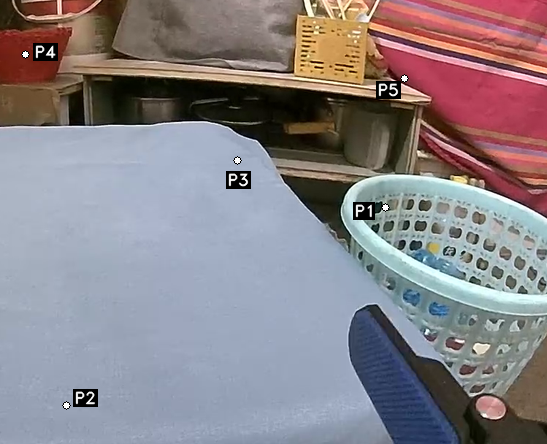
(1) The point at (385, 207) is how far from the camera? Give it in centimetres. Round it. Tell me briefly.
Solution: 48 centimeters or so.
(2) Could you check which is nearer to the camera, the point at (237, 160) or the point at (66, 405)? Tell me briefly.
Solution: The point at (66, 405) is closer to the camera.
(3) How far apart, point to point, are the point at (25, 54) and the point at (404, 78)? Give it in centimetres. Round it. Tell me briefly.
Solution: I get 100 centimeters.
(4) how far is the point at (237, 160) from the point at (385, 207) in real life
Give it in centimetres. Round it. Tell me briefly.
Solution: About 18 centimeters apart.
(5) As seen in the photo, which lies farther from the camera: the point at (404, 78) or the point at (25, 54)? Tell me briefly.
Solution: The point at (404, 78).
